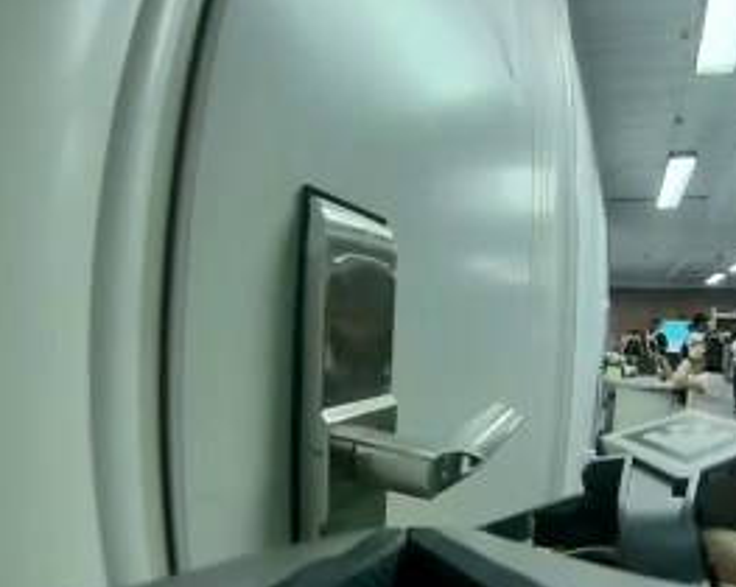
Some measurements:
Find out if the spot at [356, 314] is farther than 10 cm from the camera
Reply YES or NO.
YES
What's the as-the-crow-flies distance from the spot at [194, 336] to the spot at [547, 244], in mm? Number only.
688
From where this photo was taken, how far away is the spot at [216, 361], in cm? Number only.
15.1
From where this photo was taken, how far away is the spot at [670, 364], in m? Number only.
2.506
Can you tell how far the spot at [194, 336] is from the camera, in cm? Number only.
14.4
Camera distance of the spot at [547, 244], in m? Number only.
0.709
